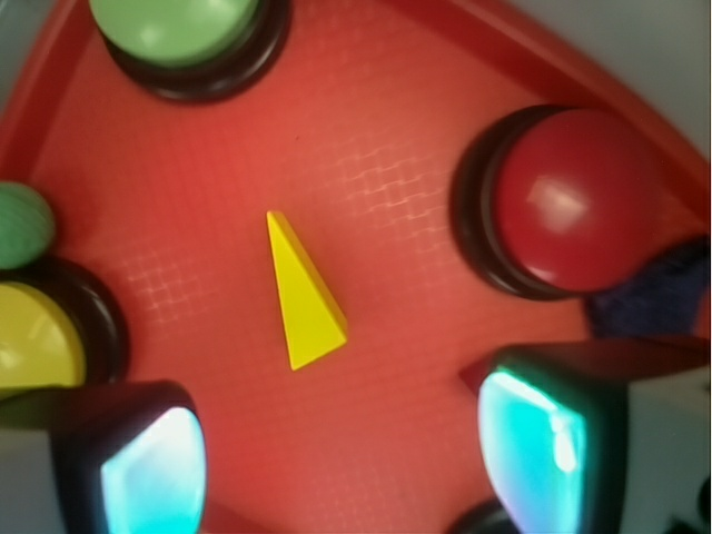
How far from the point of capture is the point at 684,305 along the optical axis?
16.3 cm

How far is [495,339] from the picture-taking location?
0.585ft

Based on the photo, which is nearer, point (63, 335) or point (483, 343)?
point (63, 335)

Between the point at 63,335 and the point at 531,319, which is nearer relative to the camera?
the point at 63,335

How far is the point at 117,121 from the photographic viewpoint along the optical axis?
0.166 m

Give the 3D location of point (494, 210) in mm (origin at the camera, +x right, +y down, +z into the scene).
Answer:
(63, -25, 145)

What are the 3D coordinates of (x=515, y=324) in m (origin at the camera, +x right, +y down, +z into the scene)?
(0.087, 0.025, 0.177)

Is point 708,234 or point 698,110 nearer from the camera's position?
point 698,110

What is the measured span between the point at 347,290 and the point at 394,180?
5.6cm

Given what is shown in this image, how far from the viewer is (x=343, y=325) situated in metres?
0.158

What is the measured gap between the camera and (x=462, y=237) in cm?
16.7

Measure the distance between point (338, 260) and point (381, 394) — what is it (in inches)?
2.77

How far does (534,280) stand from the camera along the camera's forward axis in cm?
14.8

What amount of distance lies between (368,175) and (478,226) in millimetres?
54

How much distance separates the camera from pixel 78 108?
0.543ft

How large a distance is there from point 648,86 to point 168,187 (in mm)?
224

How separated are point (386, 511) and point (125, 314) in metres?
0.171

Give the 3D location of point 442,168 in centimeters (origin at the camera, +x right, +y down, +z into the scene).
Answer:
(4.8, -4.8, 16.9)

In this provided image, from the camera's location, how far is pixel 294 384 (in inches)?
7.18

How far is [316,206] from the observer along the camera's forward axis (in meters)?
0.171

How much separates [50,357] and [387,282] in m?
0.153
